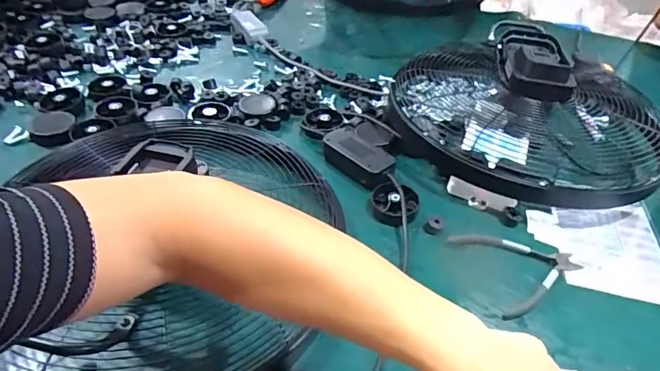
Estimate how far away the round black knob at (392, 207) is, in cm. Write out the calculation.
Edge pixels: (370, 203), (419, 203)
Real span across the line of sight ≈ 7.0 cm
Span in the image = 419 - 370 = 49 px
Focal length ≈ 450 px
Depth = focal length · real span / span in the image = 450 · 7.0 / 49 = 64.3 cm
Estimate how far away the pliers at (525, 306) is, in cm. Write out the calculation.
Edge pixels: (458, 234), (518, 317)
Real span across the line of sight ≈ 13.3 cm
Span in the image = √((518 - 458)² + (317 - 234)²) = 102 px
Depth = focal length · real span / span in the image = 450 · 13.3 / 102 = 58.7 cm
